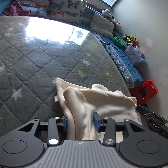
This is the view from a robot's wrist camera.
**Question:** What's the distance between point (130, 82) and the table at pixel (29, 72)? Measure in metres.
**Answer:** They're about 1.302 metres apart.

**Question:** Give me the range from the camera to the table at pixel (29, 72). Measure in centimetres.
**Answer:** Around 17.5 centimetres.

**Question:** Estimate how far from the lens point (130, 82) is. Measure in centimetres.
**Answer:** It's about 123.5 centimetres away.

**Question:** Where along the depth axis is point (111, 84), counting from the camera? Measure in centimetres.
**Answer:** 30.4 centimetres from the camera.

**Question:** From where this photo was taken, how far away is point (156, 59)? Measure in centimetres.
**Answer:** Around 145.4 centimetres.

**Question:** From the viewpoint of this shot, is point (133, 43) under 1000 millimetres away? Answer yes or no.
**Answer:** no

